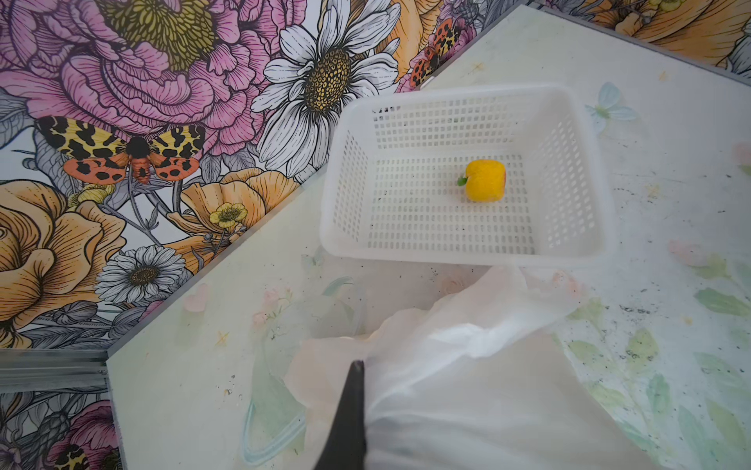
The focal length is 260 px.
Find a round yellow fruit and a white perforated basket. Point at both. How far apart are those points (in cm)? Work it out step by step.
Round yellow fruit: pixel (483, 178), depth ~ 39.0 cm
White perforated basket: pixel (397, 211), depth ~ 46.5 cm
Difference in the image plane ~ 12.6 cm
Depth difference = 46.5 - 39.0 = 7.5 cm
Straight-line distance = sqrt(difference in the image plane**2 + depth difference**2) = sqrt(12.6**2 + 7.5**2) = 14.7 cm
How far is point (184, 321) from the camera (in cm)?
47.7
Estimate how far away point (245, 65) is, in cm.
35.9
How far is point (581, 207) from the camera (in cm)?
32.7
